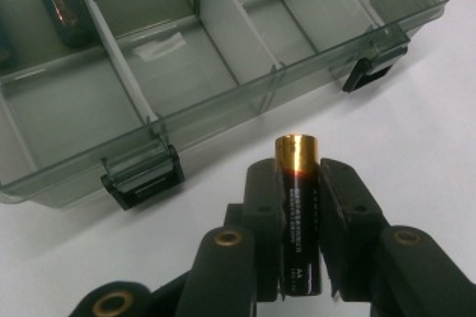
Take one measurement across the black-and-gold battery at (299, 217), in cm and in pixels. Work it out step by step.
Physical size ≈ 4.4 cm
Edges: (295, 134), (304, 294)
Size in the image = √((304 − 295)² + (294 − 134)²) = 160 px
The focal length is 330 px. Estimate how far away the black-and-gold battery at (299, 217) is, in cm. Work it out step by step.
Depth = focal length × physical size ÷ size in the image = 330 × 4.4 ÷ 160 = 9.1 cm
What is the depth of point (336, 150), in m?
0.164
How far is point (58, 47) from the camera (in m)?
0.139
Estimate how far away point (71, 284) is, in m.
0.123
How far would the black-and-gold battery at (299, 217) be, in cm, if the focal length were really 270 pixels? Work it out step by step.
Depth = focal length × physical size ÷ size in the image = 270 × 4.4 ÷ 160 = 7.4 cm
